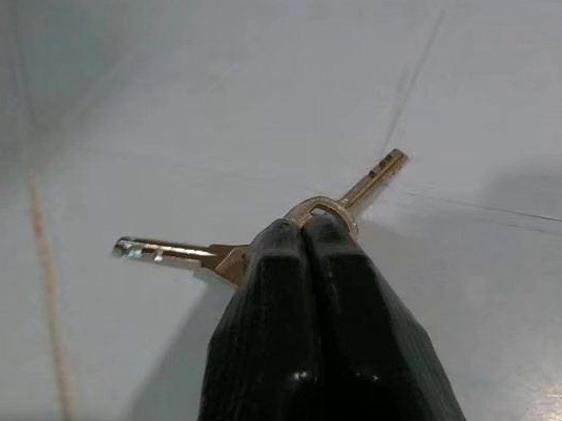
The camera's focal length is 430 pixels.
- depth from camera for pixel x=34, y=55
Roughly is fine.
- 18 cm
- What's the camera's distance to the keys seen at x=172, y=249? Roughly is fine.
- 12 cm
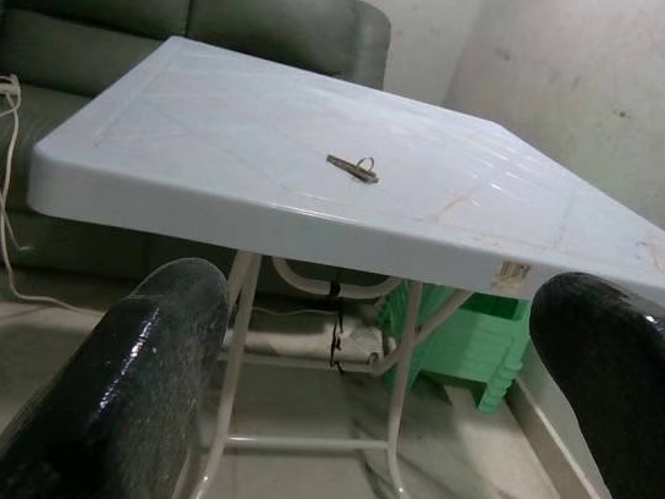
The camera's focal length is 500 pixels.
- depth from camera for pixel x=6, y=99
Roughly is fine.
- 117 cm
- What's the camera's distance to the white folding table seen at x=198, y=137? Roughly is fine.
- 48 cm
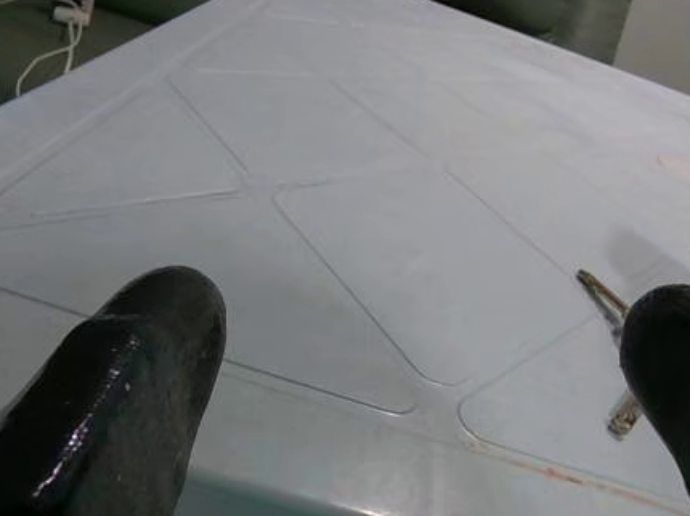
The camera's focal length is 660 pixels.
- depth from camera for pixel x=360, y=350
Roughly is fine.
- 20 cm
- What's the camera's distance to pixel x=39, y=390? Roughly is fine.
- 7 cm
